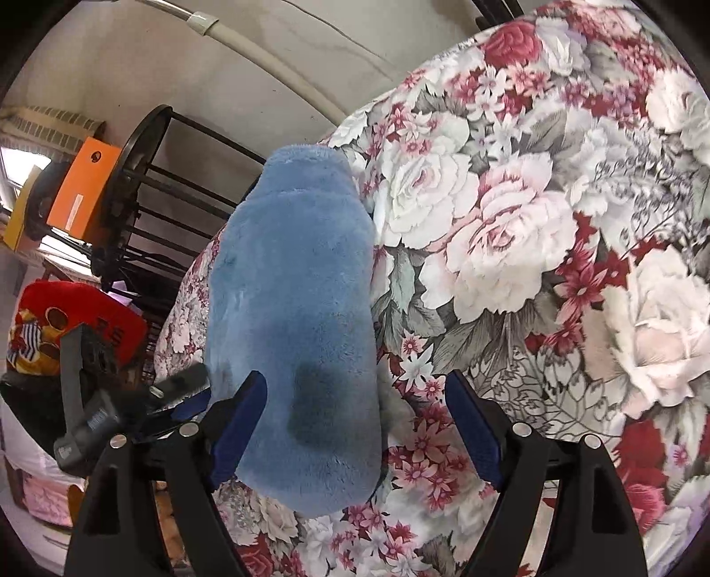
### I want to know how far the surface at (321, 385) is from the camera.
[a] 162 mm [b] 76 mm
a

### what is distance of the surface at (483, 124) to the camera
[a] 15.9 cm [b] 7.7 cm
a

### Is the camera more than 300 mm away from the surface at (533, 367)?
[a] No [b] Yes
a

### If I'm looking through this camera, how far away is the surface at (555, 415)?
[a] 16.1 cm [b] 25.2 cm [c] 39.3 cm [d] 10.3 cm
d

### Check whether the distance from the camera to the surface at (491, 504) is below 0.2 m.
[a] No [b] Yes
b

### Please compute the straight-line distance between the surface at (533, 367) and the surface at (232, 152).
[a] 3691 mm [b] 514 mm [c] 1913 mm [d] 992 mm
d

